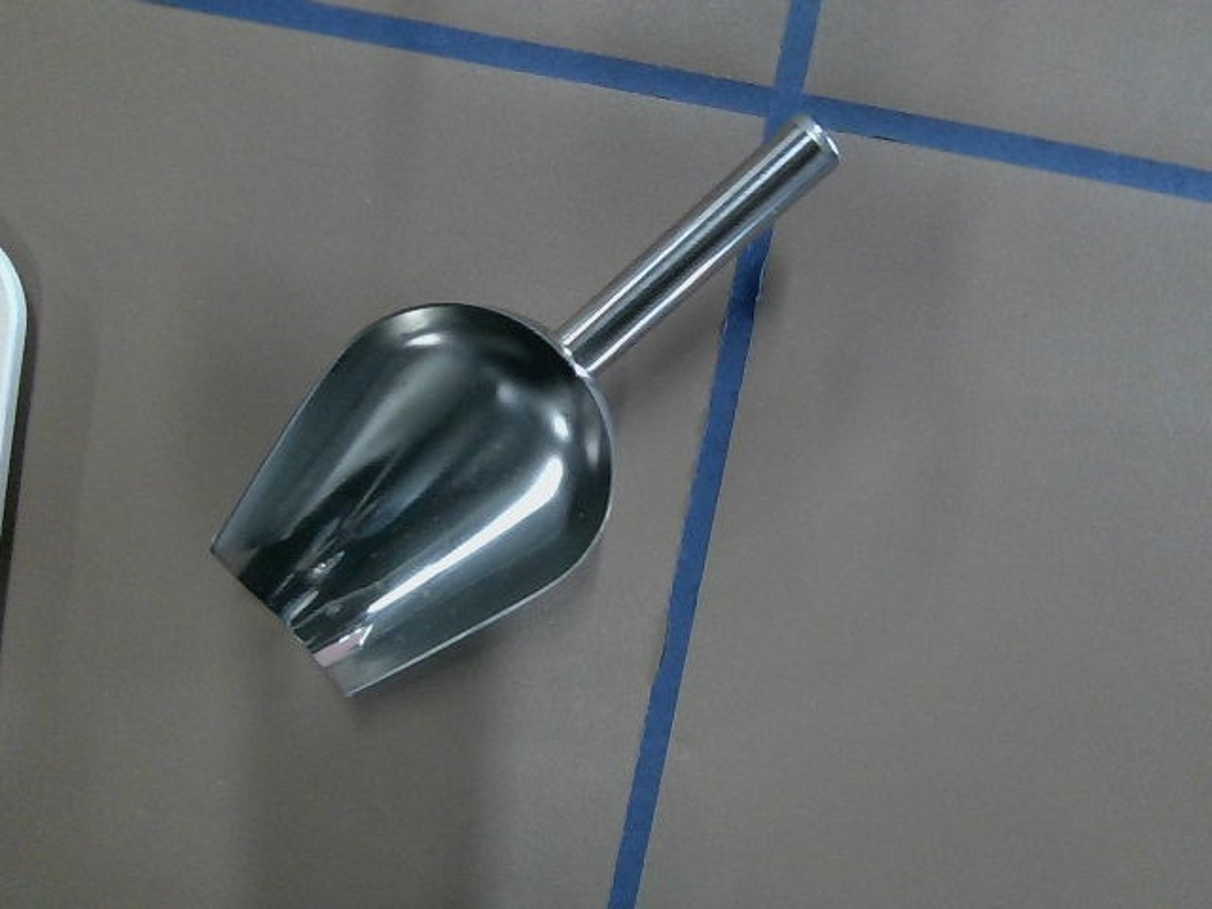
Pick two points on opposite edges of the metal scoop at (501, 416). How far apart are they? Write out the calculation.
Physical span ~ 22.8 cm
Edges: (286, 622), (812, 122)
Span in pixels = sqrt((812 - 286)**2 + (622 - 122)**2) = 726 px
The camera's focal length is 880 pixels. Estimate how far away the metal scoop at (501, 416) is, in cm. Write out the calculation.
Distance from the camera = focal length * physical span / span in pixels = 880 * 22.8 / 726 = 27.6 cm
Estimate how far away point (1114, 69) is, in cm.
29.0
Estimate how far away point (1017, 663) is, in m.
0.31
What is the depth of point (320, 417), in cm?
27.4
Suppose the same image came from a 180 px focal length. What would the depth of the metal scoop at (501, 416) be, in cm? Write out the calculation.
Distance from the camera = focal length * physical span / span in pixels = 180 * 22.8 / 726 = 5.7 cm
